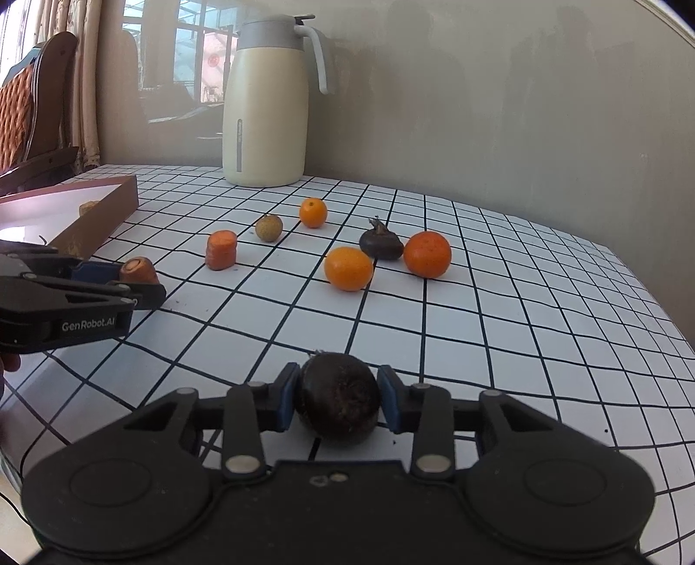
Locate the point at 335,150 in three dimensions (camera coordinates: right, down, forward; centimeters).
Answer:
(-1.0, -25.9, 53.4)

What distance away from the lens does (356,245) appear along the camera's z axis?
32.7 centimetres

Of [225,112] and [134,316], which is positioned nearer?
[134,316]

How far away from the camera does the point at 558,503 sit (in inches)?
1.54

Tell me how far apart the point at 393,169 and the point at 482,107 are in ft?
0.64

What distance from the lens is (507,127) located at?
438 mm

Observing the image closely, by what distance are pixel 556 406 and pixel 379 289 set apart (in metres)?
0.16

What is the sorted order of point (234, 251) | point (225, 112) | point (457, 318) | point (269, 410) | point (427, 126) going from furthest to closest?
point (427, 126) → point (225, 112) → point (234, 251) → point (457, 318) → point (269, 410)

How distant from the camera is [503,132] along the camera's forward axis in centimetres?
44.4

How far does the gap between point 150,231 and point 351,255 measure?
24.0 centimetres

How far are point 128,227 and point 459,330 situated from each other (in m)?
0.37

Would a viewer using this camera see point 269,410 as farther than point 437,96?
No

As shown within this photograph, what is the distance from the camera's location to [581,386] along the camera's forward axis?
0.598 ft

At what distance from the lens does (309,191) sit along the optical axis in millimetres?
465

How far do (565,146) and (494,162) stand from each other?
143 mm

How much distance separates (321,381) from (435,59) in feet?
1.75

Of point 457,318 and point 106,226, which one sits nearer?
point 457,318

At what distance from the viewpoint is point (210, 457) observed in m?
0.12

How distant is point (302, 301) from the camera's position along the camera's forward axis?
23.9cm

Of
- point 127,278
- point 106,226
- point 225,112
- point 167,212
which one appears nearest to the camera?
point 127,278

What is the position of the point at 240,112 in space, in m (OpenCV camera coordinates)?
(-0.144, -0.263, 0.395)

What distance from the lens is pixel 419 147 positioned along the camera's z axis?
49.7cm

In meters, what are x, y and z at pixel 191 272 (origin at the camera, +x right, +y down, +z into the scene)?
(-0.129, -0.021, 0.258)
